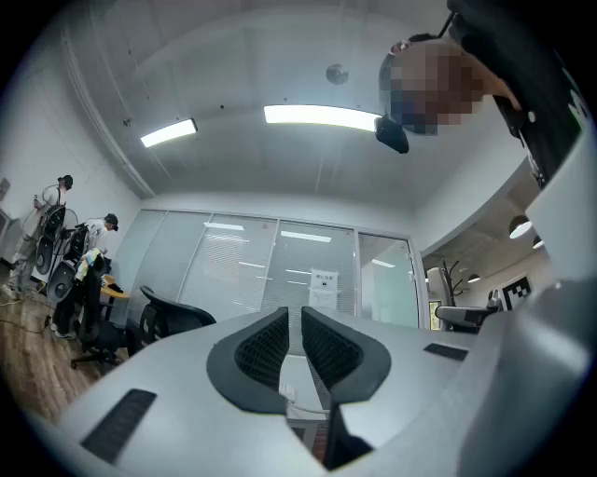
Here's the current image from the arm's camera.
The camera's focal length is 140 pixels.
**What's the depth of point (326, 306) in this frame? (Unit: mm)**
I'd estimate 1439mm.

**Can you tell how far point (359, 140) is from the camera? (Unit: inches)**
71.8in or so.

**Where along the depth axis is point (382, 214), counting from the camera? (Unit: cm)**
Point (382, 214) sits about 202.9cm away.

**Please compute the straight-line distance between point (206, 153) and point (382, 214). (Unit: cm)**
Roughly 346.7cm.

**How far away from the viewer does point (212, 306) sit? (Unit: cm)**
Roughly 141.4cm from the viewpoint.

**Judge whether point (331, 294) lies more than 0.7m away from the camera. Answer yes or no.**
Yes

